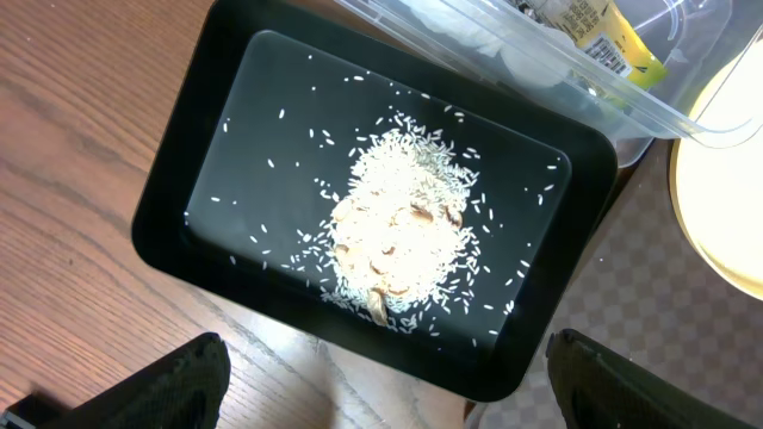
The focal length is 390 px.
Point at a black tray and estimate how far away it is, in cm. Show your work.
Position in the image: (274, 53)
Opposite edges: (172, 117), (568, 279)
Apparent size = sqrt((568 - 172)**2 + (279 - 117)**2) = 428 px
Physical size ~ 27.5 cm
Distance = focal length * physical size / apparent size = 390 * 27.5 / 428 = 25.1 cm
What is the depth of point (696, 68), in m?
0.262
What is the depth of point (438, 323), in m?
0.285
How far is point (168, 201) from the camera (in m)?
0.267
